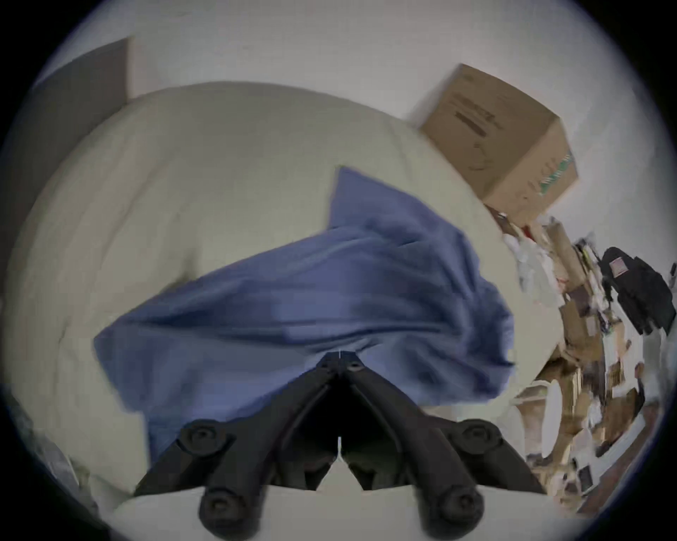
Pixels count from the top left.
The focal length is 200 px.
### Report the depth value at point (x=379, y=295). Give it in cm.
23.3cm

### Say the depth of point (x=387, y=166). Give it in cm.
40.5cm

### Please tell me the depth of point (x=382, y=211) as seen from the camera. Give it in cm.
30.0cm

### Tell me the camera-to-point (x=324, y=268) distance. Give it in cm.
22.3cm

